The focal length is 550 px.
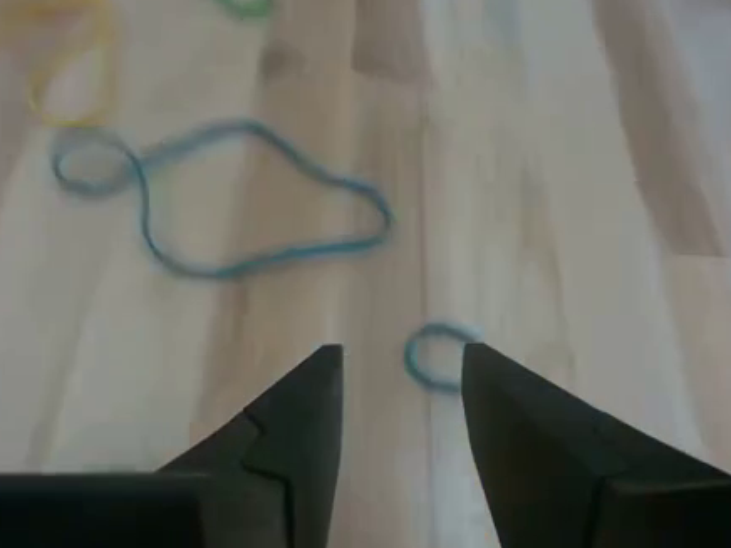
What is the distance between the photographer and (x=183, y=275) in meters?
0.199

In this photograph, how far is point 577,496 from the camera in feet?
0.213

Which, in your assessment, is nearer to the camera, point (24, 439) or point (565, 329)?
point (24, 439)

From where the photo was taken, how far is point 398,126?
246mm

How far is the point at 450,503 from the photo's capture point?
174 millimetres

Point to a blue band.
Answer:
[438, 356]

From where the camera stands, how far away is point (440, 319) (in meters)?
0.204

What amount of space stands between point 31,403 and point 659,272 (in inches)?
9.34

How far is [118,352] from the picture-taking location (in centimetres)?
18.3

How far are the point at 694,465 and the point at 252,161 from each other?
0.645ft

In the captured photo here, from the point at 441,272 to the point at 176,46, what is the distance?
0.537 ft

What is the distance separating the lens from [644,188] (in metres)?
0.247

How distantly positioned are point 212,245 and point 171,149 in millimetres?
50

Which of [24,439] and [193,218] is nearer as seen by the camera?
[24,439]

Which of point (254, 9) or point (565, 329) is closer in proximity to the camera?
point (565, 329)

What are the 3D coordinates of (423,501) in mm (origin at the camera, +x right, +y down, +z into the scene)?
(18, 72, 173)

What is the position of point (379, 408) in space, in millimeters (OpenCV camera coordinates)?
(5, 45, 186)

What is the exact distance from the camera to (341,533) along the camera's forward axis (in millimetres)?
166
